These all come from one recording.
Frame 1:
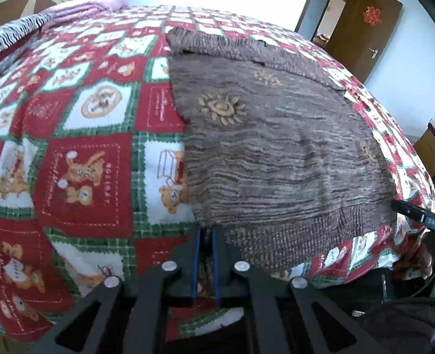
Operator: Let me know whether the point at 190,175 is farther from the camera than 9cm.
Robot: yes
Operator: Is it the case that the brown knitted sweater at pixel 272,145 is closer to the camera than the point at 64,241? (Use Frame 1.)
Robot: no
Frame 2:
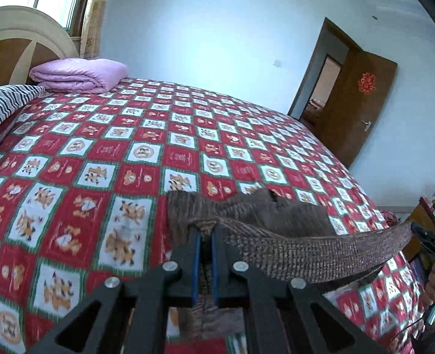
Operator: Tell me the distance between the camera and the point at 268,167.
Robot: around 57.7cm
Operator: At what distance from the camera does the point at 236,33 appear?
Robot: around 159.8cm
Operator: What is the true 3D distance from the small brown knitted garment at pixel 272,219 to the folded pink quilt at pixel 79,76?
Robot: around 97.4cm
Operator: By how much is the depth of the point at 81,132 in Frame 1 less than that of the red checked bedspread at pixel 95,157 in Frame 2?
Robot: 22.5cm
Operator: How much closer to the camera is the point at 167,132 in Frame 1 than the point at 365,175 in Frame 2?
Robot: 171.7cm
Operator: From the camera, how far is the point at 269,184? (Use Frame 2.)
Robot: around 51.0cm
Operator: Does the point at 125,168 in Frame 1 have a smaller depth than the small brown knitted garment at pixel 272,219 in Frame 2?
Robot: yes
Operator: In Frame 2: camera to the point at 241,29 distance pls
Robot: around 157.7cm
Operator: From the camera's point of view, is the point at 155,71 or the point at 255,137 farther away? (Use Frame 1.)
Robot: the point at 155,71
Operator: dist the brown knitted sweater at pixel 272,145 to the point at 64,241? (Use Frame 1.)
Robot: around 20.5cm
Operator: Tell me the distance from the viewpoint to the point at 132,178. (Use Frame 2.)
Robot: around 36.2cm
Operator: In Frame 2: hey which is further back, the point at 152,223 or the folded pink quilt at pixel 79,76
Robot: the folded pink quilt at pixel 79,76
